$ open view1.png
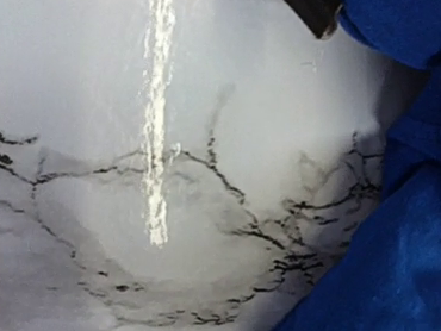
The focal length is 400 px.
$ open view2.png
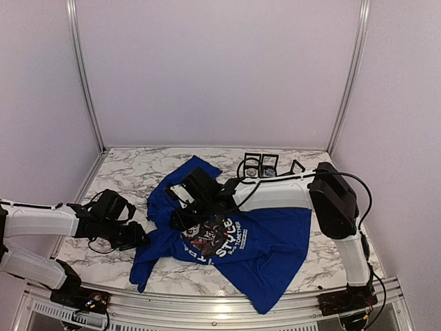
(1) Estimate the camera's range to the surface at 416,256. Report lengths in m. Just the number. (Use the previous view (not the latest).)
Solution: 0.081
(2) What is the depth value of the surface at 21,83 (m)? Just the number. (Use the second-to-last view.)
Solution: 0.078
